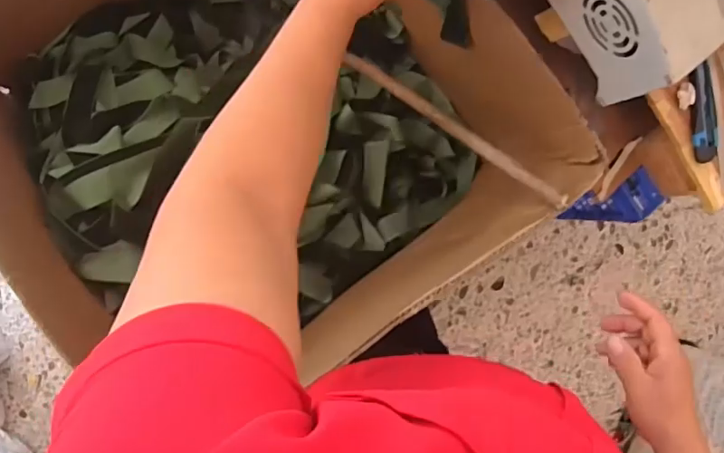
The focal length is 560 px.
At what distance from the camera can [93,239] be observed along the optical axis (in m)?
0.661

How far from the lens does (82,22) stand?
0.741m

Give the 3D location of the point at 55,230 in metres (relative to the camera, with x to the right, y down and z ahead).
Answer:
(-0.420, 0.016, 0.683)

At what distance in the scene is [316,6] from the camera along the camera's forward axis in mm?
407

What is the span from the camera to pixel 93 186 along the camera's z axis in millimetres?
643

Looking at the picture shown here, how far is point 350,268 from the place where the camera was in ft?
2.738

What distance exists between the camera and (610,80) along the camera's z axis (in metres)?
0.541

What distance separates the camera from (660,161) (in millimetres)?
676

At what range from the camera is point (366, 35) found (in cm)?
93.7

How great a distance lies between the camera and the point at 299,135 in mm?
366
